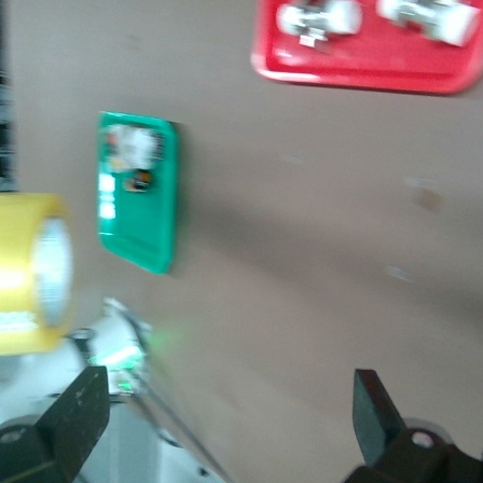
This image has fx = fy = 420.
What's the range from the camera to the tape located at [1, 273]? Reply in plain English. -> Around 29.7 centimetres.
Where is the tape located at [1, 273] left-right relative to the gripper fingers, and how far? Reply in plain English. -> Roughly 17.5 centimetres left.
